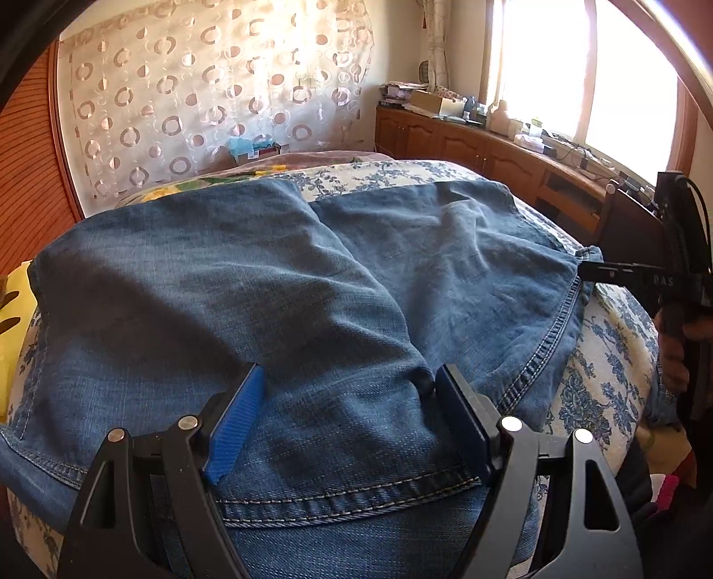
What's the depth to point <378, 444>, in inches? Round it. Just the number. 4
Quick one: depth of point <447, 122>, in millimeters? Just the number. 1388
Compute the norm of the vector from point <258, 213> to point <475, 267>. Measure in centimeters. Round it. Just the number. 17
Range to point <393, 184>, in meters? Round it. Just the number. 0.36
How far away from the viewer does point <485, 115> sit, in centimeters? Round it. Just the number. 139
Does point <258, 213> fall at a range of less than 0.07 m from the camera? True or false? False
